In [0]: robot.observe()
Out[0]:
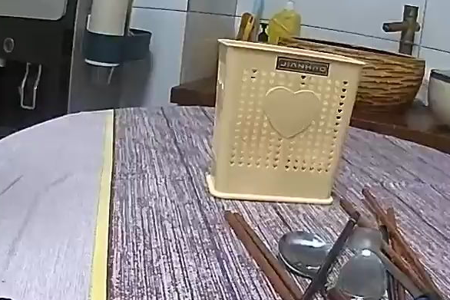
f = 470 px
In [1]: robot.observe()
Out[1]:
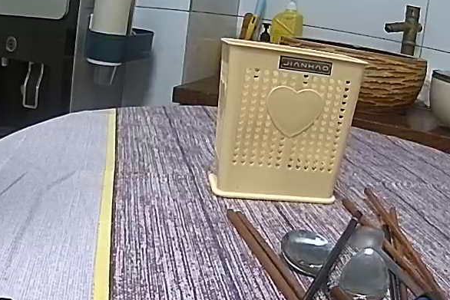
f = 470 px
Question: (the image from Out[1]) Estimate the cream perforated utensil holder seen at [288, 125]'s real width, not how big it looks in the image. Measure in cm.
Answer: 13.5

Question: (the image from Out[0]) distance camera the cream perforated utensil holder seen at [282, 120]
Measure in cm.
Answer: 45.4

